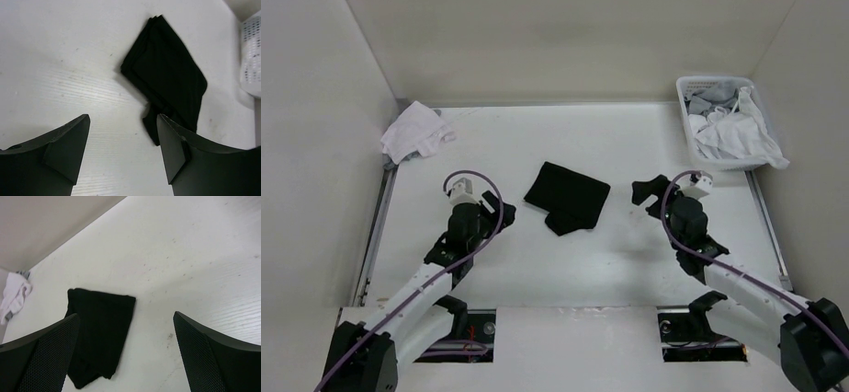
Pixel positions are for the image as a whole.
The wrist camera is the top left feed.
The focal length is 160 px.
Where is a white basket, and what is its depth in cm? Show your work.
Position in the image: (251, 52)
Opposite edges: (250, 17), (250, 94)
Apparent size = 94 - 17 = 77 px
True size ≈ 29.0 cm
Distance = focal length × true size / apparent size = 160 × 29.0 / 77 = 60.3 cm
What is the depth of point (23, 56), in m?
0.18
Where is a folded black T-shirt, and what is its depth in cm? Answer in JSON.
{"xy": [163, 77], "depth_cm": 29.9}
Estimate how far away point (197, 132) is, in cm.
38.9
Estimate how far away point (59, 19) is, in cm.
21.0
